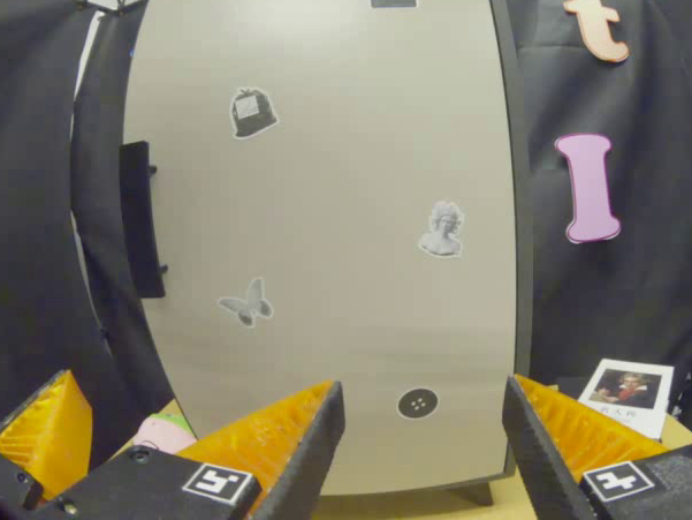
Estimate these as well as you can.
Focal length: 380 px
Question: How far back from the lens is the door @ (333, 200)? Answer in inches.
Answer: 11.0 inches

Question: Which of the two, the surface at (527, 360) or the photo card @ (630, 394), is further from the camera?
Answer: The photo card @ (630, 394)

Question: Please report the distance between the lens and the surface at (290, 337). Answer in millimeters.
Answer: 301 millimeters

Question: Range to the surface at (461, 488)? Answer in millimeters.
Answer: 469 millimeters

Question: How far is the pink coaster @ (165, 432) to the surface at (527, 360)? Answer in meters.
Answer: 0.658 meters

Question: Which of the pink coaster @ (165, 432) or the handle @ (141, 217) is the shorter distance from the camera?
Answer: The handle

